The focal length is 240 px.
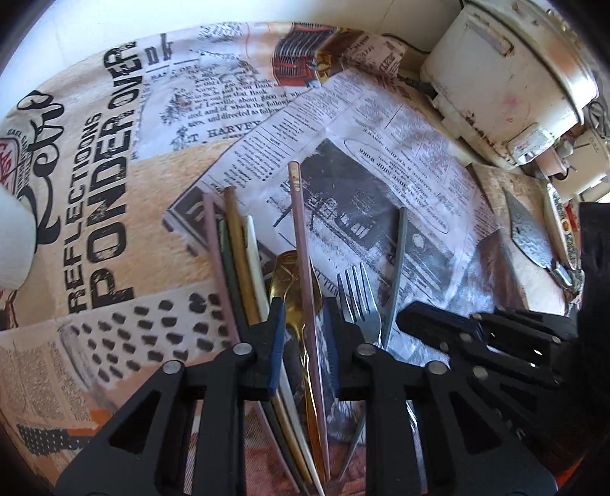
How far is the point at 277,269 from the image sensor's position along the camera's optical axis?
14.2cm

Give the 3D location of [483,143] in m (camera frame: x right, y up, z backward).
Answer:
(0.250, 0.144, -0.235)

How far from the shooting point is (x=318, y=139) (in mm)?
195

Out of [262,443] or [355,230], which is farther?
[355,230]

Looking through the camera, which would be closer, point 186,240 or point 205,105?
point 186,240

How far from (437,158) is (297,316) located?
0.791 feet

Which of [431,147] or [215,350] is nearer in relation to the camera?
[215,350]

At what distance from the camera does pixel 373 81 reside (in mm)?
262

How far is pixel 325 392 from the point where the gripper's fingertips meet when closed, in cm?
6.5

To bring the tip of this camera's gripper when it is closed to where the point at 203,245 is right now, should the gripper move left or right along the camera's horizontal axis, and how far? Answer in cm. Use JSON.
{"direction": "left", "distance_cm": 6.8}

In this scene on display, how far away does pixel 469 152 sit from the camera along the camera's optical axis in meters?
0.265

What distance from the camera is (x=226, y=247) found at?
14.6 centimetres

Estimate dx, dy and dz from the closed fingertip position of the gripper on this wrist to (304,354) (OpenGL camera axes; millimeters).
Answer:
(-1, -34, -6)

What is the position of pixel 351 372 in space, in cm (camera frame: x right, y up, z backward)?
(1.6, -4.3, -7.0)

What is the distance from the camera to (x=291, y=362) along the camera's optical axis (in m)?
0.137

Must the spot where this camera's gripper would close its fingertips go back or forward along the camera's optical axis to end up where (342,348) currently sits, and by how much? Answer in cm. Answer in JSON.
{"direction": "back", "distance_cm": 5.0}

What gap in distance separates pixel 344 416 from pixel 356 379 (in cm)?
10.1

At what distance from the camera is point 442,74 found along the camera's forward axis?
22.5 centimetres

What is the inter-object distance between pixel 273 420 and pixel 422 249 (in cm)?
17.9

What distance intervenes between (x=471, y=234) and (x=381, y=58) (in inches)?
10.07

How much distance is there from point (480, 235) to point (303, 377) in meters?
0.240

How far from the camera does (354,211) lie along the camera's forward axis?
18.0cm

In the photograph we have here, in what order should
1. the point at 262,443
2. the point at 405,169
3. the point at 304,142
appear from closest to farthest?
1. the point at 262,443
2. the point at 304,142
3. the point at 405,169

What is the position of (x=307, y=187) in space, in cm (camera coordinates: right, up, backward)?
(0.1, 4.4, -17.6)

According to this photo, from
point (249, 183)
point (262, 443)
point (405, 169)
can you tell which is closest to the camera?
point (262, 443)

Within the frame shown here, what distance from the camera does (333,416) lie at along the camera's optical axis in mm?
131
